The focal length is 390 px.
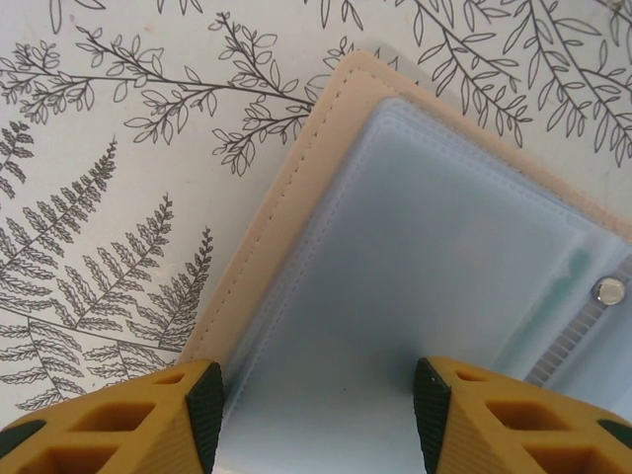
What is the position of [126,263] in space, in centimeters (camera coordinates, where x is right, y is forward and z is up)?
(-4.9, 10.0, -0.7)

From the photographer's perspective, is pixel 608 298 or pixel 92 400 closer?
pixel 92 400

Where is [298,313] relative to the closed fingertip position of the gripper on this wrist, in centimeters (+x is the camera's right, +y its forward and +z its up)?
(-0.5, 0.4, 1.5)

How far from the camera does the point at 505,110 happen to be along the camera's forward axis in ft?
0.288

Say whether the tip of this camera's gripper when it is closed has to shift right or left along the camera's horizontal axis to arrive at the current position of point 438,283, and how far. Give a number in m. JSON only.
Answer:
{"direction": "right", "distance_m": 0.029}

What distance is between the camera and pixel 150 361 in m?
0.106

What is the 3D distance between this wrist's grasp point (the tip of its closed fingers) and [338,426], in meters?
0.021

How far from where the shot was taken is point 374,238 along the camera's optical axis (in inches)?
3.65

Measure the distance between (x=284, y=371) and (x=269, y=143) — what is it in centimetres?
5.8

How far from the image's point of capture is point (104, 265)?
0.100 m

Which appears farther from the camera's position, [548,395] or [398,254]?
[398,254]

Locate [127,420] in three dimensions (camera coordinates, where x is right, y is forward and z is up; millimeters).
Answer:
(-35, 72, -34)

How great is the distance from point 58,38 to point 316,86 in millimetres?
61

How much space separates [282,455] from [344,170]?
0.080 metres

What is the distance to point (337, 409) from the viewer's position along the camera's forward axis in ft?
0.340

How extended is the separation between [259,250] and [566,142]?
0.250ft

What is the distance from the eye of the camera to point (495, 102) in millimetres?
87

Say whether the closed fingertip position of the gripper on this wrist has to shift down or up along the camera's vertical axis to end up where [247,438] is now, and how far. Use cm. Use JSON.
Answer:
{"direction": "down", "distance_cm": 2.2}

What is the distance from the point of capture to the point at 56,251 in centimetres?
10.0

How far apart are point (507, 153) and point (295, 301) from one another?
6.1 centimetres

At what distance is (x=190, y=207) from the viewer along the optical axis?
0.315 ft

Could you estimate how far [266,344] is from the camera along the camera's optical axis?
0.329 ft

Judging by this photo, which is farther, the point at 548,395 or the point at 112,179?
the point at 112,179

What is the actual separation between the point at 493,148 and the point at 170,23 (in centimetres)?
7.9

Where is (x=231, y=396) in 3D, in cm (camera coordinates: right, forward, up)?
(-2.3, 10.4, -4.3)
